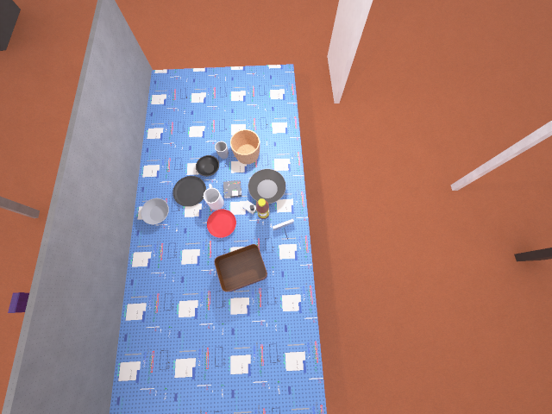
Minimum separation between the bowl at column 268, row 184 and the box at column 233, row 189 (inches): 1.7
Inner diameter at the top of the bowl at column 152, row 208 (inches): 4.8
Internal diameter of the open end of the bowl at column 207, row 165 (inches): 4.1
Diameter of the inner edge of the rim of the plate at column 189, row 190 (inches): 5.9
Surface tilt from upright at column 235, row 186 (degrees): 90
